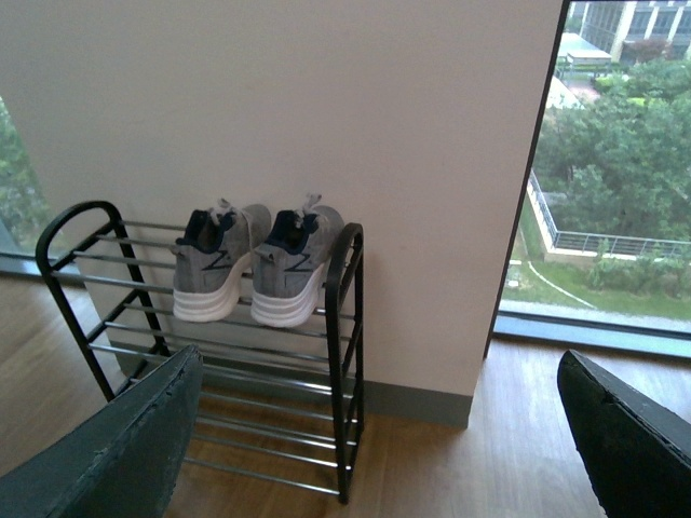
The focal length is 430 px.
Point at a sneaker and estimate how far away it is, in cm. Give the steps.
Pixel: (219, 240)
Edge pixels: (184, 319), (235, 208)
Apparent span = sqrt((235 - 184)^2 + (319 - 208)^2) = 122 px
Real span: about 16.1 cm
Depth = focal length * real span / apparent span = 430 * 16.1 / 122 = 56.7 cm
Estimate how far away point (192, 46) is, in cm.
55.1
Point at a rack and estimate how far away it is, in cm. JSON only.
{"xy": [282, 404], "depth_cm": 100.4}
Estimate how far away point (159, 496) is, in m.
0.081
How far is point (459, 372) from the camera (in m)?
0.799
